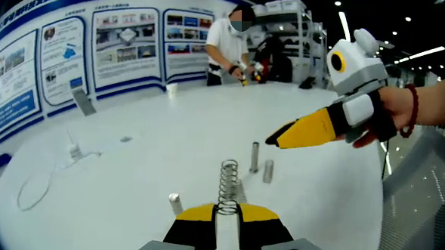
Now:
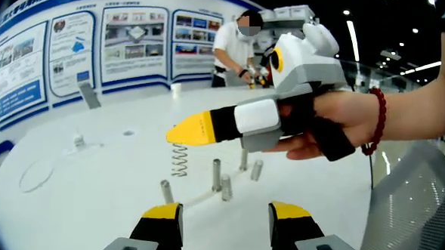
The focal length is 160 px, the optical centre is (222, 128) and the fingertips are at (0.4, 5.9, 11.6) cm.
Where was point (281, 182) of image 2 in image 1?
[294, 183]
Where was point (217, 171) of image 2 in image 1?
[225, 175]
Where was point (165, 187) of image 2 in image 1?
[175, 202]
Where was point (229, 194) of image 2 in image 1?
[243, 199]
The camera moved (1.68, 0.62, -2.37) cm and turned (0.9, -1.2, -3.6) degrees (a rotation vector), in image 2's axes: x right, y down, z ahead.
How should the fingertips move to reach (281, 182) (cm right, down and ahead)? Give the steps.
In image 1: (294, 183)
Lens distortion: too large to triangulate
Depth ≈ 26.8 cm
Right of the camera ≈ 10.8 cm
Down from the camera ≈ 9.9 cm
Offset = (right, down, depth) − fingertips = (10.8, 9.9, 26.8) − (0.4, 5.9, 11.6) = (10.4, 4.0, 15.2) cm
If I closed now, would that point be between the fingertips? no
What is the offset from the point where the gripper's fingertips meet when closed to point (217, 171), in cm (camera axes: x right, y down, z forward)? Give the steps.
In image 1: (225, 175)
Lens distortion: too large to triangulate
Depth ≈ 23.4 cm
Right of the camera ≈ -0.8 cm
Down from the camera ≈ 6.5 cm
Offset = (right, down, depth) − fingertips = (-0.8, 6.5, 23.4) − (0.4, 5.9, 11.6) = (-1.2, 0.6, 11.8) cm
If I closed now, would that point be between the fingertips? no
